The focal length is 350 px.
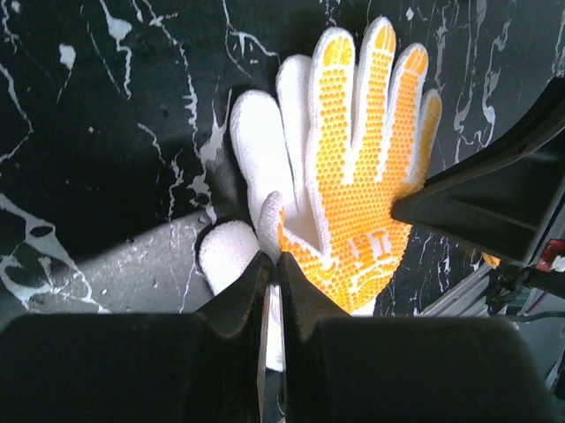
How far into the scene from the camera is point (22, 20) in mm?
112

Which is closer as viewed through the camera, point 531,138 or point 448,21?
point 531,138

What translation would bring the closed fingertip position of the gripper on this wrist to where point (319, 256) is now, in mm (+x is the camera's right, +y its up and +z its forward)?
(24, -4, 37)

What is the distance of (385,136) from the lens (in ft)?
0.683

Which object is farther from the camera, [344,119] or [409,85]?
[409,85]

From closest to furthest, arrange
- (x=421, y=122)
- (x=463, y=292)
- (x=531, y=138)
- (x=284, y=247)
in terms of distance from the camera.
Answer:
(x=284, y=247)
(x=531, y=138)
(x=421, y=122)
(x=463, y=292)

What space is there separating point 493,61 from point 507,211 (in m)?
0.149

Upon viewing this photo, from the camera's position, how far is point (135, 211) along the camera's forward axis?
0.496 ft

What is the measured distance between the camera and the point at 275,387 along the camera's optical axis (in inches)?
9.57

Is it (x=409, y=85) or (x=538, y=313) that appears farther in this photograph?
(x=538, y=313)

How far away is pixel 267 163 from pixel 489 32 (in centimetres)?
22.0

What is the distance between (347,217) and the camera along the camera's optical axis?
20.3 centimetres

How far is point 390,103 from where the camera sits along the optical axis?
20.5 cm

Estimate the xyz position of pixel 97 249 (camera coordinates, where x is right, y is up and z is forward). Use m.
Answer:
(-0.076, -0.015, 0.147)

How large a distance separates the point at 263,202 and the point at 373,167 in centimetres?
8.8

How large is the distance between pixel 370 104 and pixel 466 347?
179 mm

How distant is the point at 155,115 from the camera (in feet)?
0.472

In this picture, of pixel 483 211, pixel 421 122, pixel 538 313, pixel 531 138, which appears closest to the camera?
pixel 531 138

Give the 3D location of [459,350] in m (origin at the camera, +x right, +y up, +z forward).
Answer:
(0.017, -0.013, 0.032)

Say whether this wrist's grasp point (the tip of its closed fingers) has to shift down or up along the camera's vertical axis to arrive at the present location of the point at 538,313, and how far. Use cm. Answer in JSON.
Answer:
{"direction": "down", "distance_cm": 13.3}

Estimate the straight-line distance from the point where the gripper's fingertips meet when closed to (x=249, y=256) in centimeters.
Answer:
3.5

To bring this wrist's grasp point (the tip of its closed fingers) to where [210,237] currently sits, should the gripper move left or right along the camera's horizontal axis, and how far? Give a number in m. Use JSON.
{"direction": "left", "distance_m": 0.032}

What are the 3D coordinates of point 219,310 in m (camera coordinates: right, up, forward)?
(-0.013, -0.023, 0.081)

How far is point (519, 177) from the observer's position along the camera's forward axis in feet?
0.623

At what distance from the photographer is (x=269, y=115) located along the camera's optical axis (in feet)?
0.542

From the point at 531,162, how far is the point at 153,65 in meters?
0.195

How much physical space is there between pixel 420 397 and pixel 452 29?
0.272 meters
